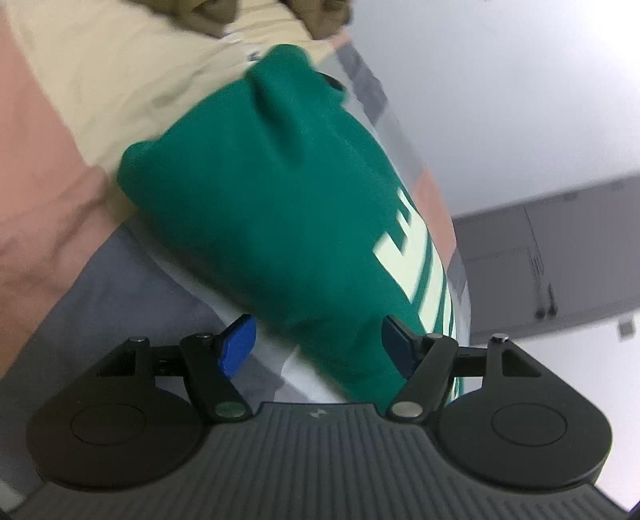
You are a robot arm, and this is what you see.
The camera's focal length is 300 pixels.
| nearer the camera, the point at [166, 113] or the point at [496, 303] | the point at [166, 113] |
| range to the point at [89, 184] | 0.13 metres |
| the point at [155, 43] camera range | 0.17 metres |
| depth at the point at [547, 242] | 1.38 metres |
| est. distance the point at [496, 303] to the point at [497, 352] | 1.56 metres |
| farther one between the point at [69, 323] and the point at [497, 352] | the point at [69, 323] |
